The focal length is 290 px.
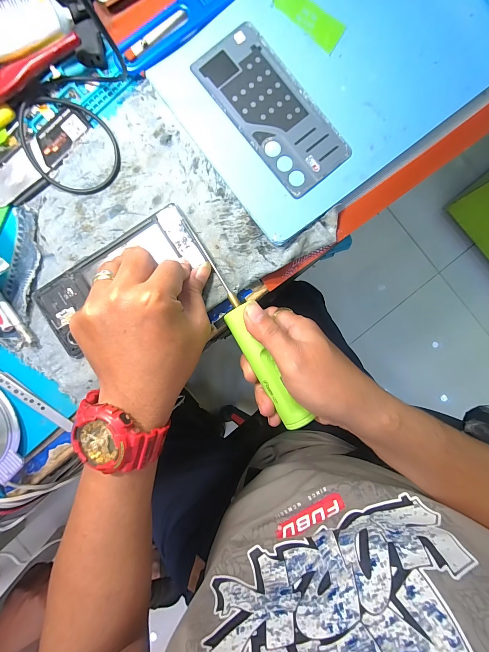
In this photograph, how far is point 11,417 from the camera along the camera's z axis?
0.910ft

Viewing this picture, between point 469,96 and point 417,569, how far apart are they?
1.343 ft

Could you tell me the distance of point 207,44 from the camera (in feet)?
0.910

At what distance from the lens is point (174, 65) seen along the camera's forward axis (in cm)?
27.7

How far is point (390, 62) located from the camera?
0.279 m

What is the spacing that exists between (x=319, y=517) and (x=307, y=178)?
340 millimetres

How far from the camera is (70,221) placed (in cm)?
28.4

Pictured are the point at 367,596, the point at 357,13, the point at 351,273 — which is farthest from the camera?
the point at 351,273

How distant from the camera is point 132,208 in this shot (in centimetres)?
28.1

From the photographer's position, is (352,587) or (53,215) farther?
(53,215)

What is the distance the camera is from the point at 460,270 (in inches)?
42.30

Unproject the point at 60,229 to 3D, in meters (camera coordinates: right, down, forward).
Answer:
(-0.177, -0.093, 0.284)

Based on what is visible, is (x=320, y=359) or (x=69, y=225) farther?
(x=69, y=225)

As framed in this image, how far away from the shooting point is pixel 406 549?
22.6 centimetres

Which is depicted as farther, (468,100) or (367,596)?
(468,100)

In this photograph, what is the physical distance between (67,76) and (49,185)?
0.103 meters

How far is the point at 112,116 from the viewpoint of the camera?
10.96 inches

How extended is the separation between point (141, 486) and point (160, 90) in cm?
35.4

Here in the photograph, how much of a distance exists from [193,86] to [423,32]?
224 mm

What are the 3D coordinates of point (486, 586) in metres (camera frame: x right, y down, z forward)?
(0.156, 0.168, 0.190)

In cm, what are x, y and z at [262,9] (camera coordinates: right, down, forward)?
(1.7, -29.7, 27.7)

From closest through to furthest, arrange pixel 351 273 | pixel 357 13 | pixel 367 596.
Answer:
pixel 367 596 → pixel 357 13 → pixel 351 273

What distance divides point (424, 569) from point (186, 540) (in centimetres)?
38.7
